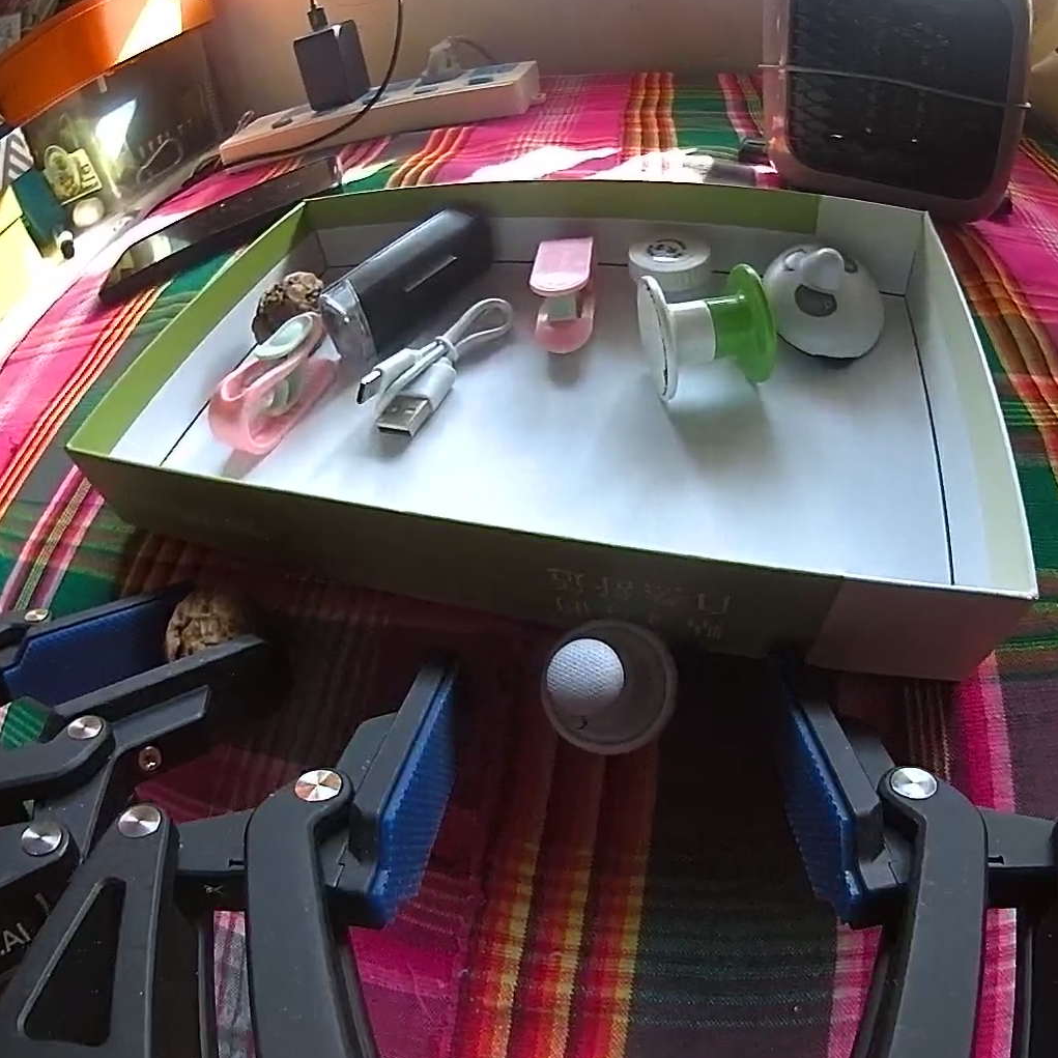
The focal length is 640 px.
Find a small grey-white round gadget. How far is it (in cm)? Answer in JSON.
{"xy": [609, 681], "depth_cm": 9.6}
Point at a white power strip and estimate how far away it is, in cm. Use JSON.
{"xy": [488, 91], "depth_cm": 35.1}
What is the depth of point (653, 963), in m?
0.09
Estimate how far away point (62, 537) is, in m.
0.16
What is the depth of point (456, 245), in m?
0.20
